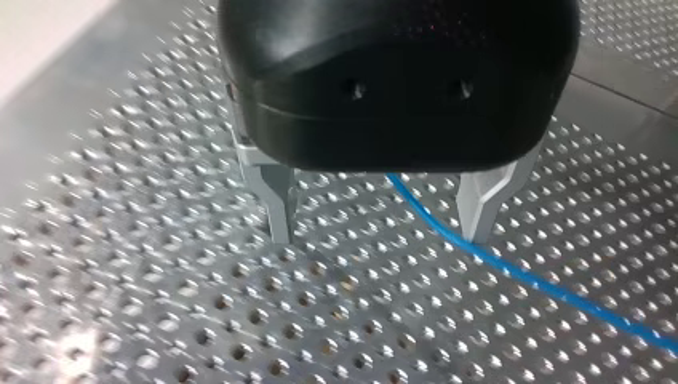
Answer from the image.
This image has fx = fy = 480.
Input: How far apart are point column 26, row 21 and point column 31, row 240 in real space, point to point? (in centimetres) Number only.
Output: 18.2
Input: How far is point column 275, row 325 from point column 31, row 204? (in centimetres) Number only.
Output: 14.9
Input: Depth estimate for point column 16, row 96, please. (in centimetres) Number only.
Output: 29.8
